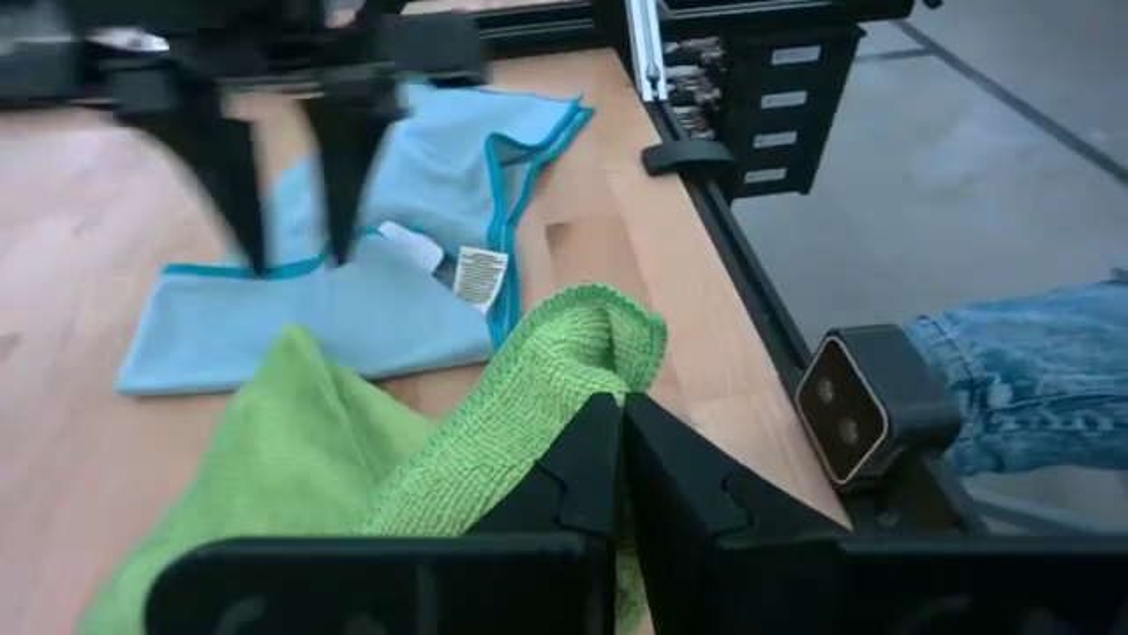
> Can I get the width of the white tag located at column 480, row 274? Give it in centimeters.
Probably around 2.3 cm.
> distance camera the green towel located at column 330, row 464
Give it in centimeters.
22.9 cm or so.
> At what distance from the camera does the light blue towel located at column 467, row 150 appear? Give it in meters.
Roughly 0.388 m.
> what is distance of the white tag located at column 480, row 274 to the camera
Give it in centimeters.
It's 28.6 cm away.
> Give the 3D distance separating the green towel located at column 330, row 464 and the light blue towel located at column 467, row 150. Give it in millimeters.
Best guess: 237 mm.
